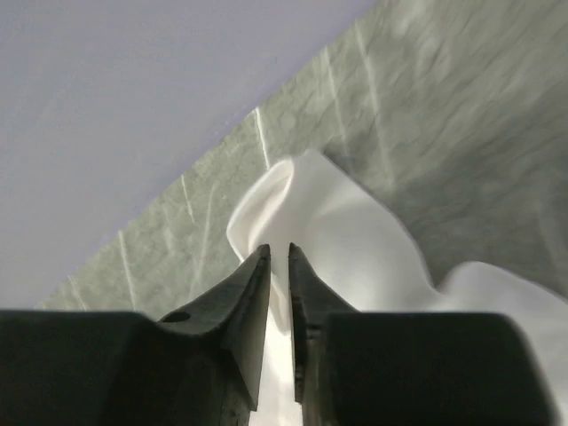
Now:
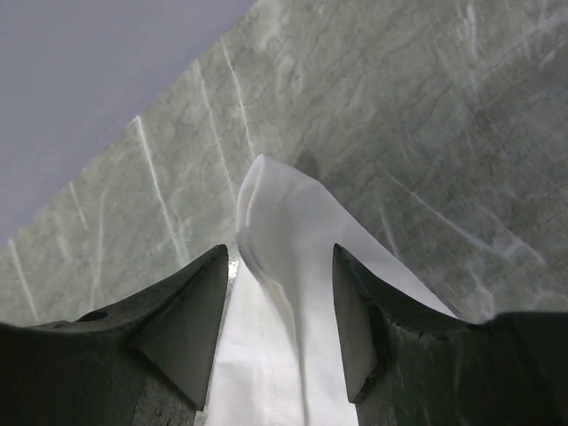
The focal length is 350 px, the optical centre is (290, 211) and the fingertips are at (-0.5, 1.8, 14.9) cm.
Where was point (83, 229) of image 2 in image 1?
[190, 222]
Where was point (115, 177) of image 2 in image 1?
[228, 170]
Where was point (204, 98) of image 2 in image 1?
[331, 87]
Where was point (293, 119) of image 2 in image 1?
[433, 106]
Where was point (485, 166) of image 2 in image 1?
out of view
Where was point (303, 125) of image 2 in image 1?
[445, 113]
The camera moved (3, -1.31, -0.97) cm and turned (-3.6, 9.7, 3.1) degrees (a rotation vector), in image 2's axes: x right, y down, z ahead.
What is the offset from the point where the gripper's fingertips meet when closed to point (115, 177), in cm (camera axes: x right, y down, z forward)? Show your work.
In image 1: (228, 170)
Lens distortion: small
With the camera's turn undone = (228, 170) rotated by (3.6, -9.7, -3.1) degrees = (161, 150)
Parallax in x = 161 - 115 = 46 px
Pixels from centre = 161 - 290 = -129 px
Depth = (focal length × move right - pixels from centre × move ahead) / parallax = (350 × 3 - (-129) × (-0.97)) / 46 = (1050 - 125.13) / 46 = 924.87 / 46 = 20.1 cm
Right of the camera ≈ -10.2 cm
Down from the camera ≈ -2.0 cm
From the fingertips = (right, down, depth) - fingertips = (-10.2, -2.0, 20.1) - (-0.5, 1.8, 14.9) = (-9.7, -3.8, 5.2) cm
Between the fingers? no
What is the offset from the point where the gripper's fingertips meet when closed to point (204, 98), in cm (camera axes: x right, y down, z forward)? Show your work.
In image 1: (331, 87)
Lens distortion: small
With the camera's turn undone = (331, 87) rotated by (3.6, -9.7, -3.1) degrees = (264, 62)
Parallax in x = 264 - 204 = 60 px
Pixels from centre = 264 - 290 = -26 px
Depth = (focal length × move right - pixels from centre × move ahead) / parallax = (350 × 3 - (-26) × (-0.97)) / 60 = (1050 - 25.22) / 60 = 1024.78 / 60 = 17.1 cm
Right of the camera = (x - centre x) × depth / focal length = (204 - 290) × 17.1 / 350 = -4.2 cm
Down from the camera = (y - centre y) × depth / focal length = (98 - 211) × 17.1 / 350 = -5.5 cm
From the fingertips = (right, down, depth) - fingertips = (-4.2, -5.5, 17.1) - (-0.5, 1.8, 14.9) = (-3.7, -7.3, 2.2) cm
Between the fingers? no
